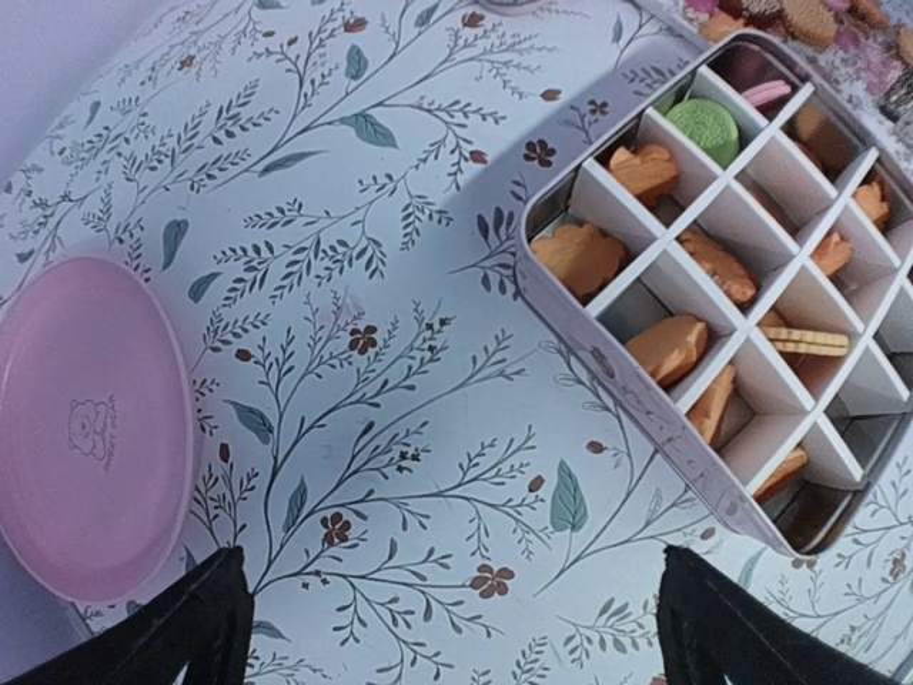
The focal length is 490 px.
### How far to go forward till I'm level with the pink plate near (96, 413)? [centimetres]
12.3

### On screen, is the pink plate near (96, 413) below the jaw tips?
no

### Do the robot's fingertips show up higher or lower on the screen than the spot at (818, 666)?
higher

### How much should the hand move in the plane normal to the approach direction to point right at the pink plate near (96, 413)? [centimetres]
left 20.7 and down 5.1

